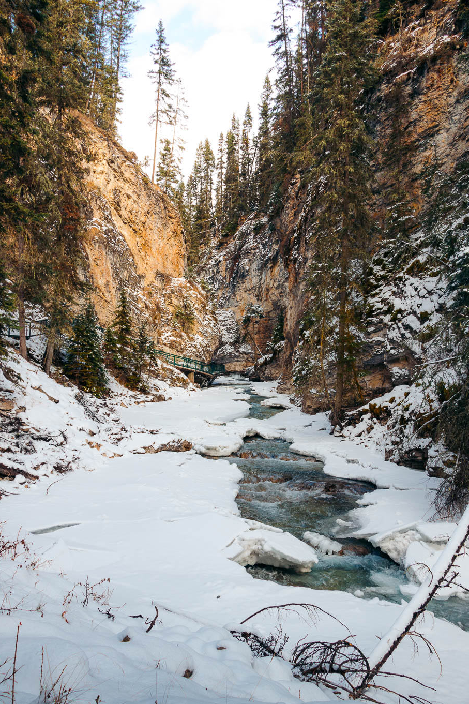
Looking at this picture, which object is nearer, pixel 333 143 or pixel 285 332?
pixel 333 143

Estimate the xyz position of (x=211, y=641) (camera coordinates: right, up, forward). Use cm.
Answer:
(-21, -266, 299)

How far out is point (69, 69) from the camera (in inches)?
492

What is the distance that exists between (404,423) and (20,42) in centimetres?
1502

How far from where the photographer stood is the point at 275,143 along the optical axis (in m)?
31.5

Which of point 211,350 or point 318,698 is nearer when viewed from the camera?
point 318,698

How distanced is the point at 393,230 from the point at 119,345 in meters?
17.7

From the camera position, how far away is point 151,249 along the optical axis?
32.5m

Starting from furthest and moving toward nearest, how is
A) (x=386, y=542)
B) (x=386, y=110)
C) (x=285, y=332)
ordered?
(x=285, y=332) → (x=386, y=110) → (x=386, y=542)

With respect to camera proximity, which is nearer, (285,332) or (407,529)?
(407,529)

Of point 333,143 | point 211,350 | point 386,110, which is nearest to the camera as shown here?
point 333,143

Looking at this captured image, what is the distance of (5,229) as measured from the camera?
29.5 ft

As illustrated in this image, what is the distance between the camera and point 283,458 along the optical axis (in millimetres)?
12020

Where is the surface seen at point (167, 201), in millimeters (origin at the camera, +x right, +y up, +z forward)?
(-7405, 16603, 35292)

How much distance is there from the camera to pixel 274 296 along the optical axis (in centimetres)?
3998

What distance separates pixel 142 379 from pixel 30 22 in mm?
17705

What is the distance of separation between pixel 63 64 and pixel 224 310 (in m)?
35.2

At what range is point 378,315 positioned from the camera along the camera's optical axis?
46.9 feet

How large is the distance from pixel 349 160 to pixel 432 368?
1075 centimetres

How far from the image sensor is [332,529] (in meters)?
7.12

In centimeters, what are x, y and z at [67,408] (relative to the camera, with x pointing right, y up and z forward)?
(-558, -189, 1078)

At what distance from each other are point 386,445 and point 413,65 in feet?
64.5

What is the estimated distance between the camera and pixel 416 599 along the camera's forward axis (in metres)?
2.91
